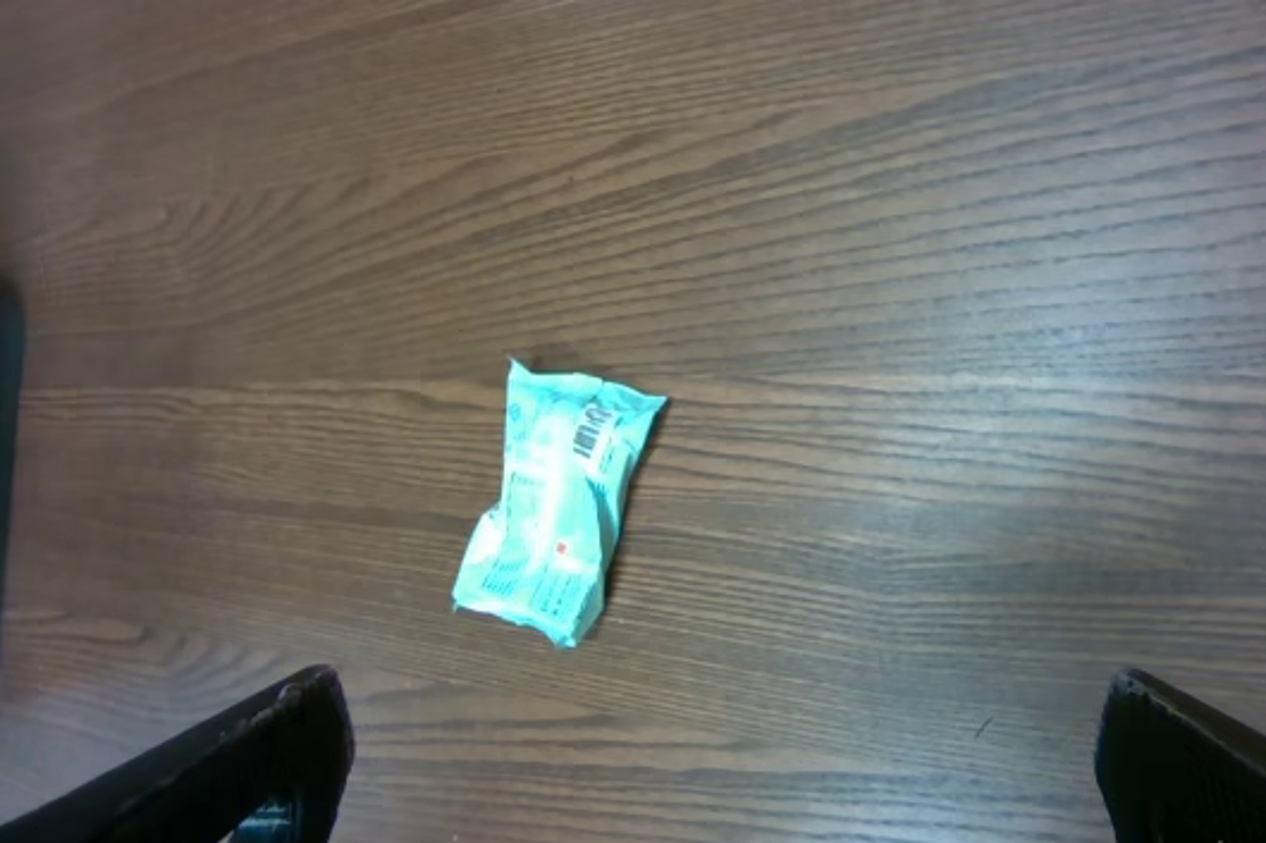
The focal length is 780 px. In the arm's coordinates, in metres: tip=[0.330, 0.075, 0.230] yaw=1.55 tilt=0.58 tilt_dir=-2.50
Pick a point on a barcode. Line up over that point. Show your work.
Barcode: at (595, 416)
Spot straight below the gripper: (940, 522)
Gap right in the picture ~ -0.154 m
Gap up in the picture ~ 0.043 m
Picture right, in the arm's axes = (cos(yaw), sin(yaw)) = (cos(1.55), sin(1.55)) = (0.021, 1.000)
Picture up, in the arm's axes = (-sin(yaw), cos(yaw)) = (-1.000, 0.021)
Move = gap right * picture right + gap up * picture up = -0.154 * (0.021, 1.000) + 0.043 * (-1.000, 0.021) = (-0.046, -0.153) m
New position = tip + move = (0.330, 0.075) + (-0.046, -0.153) = (0.284, -0.078) m
Distance to move = sqrt((-0.046)**2 + (-0.153)**2) = 0.160 m
Lined up to begin with (within 0.02 m)? 0.160 >= 0.02, so no
